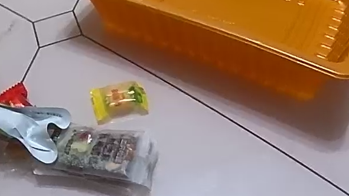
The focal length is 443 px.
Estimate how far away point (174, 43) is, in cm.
38.9
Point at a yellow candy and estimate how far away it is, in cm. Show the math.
Location: (118, 100)
Edge pixels: (93, 107), (147, 95)
Size in pixels = sqrt((147 - 93)**2 + (107 - 95)**2) = 55 px
Real size ~ 4.6 cm
Depth = focal length * real size / size in pixels = 443 * 4.6 / 55 = 37.1 cm
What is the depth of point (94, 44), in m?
0.419
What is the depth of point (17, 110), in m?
0.334
